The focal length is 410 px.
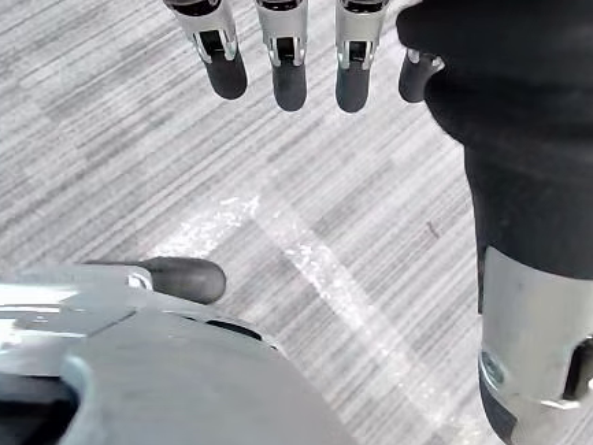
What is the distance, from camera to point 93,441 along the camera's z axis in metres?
0.114

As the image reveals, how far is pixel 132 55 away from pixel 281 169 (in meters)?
0.244

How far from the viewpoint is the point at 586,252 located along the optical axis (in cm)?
5.8

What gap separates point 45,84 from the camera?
546mm

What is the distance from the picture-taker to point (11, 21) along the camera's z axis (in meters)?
0.547

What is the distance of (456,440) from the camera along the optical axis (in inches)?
24.01

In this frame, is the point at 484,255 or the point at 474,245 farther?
the point at 474,245

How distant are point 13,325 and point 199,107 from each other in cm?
43.9

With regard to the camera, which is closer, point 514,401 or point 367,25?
point 514,401

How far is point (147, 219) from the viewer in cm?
55.0

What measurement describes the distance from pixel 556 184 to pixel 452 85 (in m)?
0.021

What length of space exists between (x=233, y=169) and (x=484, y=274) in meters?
0.516

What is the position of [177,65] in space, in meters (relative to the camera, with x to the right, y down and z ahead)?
(-0.159, -0.213, 0.569)

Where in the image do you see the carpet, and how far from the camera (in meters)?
(48, 141), 0.542 meters

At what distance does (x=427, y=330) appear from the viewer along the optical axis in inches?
23.95

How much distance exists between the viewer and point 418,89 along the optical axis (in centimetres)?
18.1

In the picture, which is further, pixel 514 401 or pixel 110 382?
pixel 110 382

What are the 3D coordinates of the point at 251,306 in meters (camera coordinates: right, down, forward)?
(-0.059, 0.111, 0.566)
